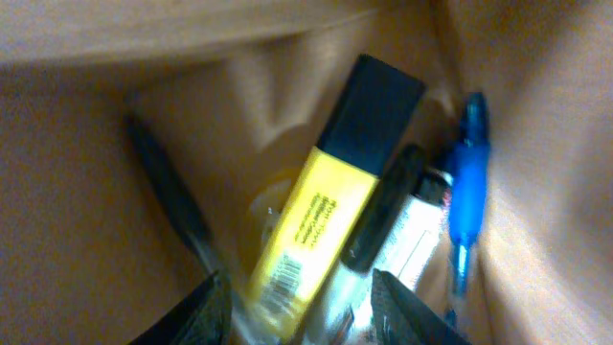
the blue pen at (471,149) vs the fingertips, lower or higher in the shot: higher
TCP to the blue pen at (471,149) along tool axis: 0.032 m
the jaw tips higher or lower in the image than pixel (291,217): lower
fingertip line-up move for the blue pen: 0.059 m right; 0.032 m up
